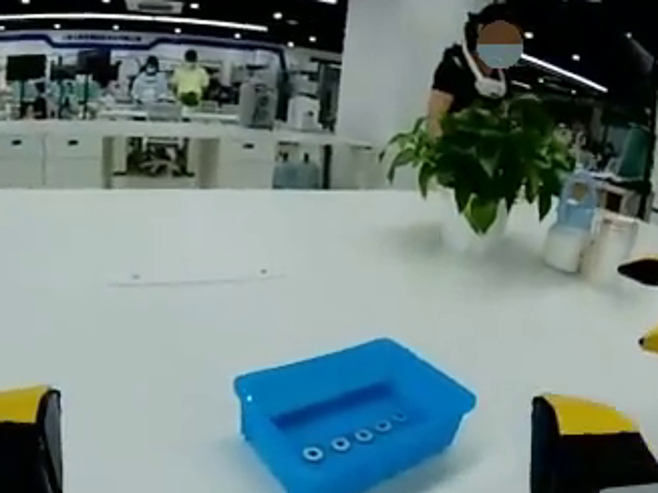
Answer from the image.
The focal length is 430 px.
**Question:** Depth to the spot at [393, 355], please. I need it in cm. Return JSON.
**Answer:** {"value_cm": 40.6}

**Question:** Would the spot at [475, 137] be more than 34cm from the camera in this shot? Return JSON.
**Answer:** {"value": true}

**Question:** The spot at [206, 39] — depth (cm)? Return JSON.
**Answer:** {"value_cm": 497.5}

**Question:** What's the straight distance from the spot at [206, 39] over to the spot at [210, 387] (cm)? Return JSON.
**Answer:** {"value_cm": 561.7}

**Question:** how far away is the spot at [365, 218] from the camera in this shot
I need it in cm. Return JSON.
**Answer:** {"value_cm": 103.8}

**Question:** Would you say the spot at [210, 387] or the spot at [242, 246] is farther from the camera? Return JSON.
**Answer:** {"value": "spot at [242, 246]"}

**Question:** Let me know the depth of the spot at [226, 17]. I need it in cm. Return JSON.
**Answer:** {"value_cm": 493.6}

